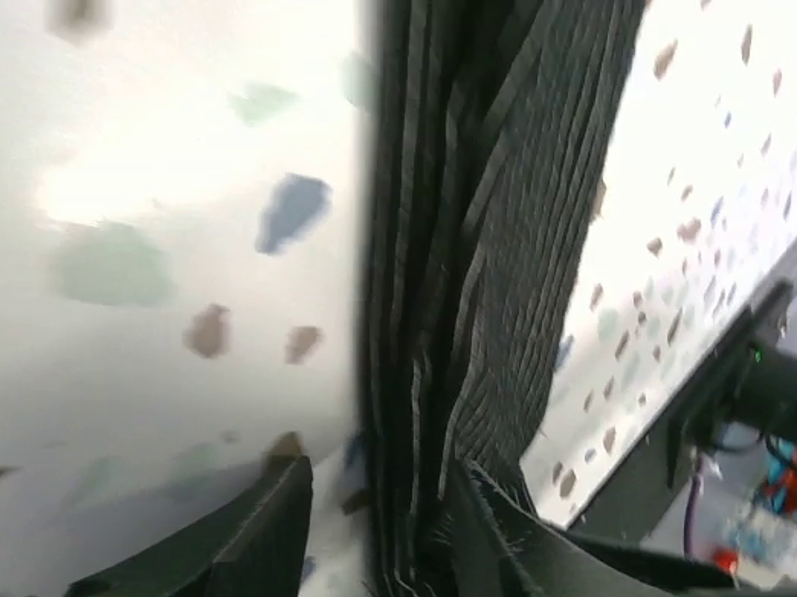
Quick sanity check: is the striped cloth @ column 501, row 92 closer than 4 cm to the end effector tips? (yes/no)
no
